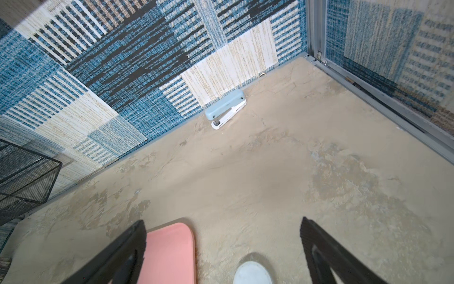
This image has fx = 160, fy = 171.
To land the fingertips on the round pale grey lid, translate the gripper 1.5 inches to the right, 6.1 inches down and 2.2 inches forward.
